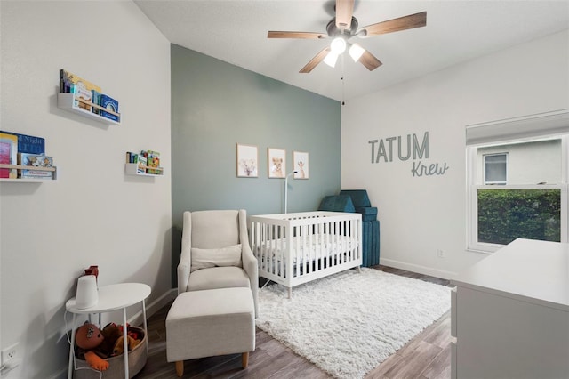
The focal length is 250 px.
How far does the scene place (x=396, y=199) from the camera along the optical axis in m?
3.75

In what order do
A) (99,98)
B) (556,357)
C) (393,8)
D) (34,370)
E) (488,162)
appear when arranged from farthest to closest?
1. (488,162)
2. (393,8)
3. (99,98)
4. (34,370)
5. (556,357)

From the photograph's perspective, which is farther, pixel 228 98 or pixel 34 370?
pixel 228 98

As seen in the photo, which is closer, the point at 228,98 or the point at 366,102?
the point at 228,98

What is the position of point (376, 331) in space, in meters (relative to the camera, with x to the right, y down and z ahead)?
(0.72, 1.12, 2.00)

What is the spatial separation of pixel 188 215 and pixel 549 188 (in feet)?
12.1

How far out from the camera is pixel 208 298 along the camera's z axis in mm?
1731

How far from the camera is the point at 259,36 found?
8.27ft

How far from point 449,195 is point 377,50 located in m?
1.97

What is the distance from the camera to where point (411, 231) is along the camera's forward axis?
141 inches

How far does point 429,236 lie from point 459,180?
813mm

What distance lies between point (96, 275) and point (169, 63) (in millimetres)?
2127

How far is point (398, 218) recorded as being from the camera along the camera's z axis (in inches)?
146

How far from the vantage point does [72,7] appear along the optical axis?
154 centimetres

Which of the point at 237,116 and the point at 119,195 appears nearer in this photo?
the point at 119,195

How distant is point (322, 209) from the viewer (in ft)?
13.4

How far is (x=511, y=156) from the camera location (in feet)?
9.44

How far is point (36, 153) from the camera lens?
1.30 meters

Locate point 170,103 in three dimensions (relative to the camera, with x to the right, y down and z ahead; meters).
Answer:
(-1.20, -0.90, 2.66)

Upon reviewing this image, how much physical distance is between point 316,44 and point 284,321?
8.88ft

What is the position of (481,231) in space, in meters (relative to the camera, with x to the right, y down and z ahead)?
(2.38, 0.51, 3.07)

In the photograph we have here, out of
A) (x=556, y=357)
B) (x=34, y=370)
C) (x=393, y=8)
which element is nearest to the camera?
(x=556, y=357)

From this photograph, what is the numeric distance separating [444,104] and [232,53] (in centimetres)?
269
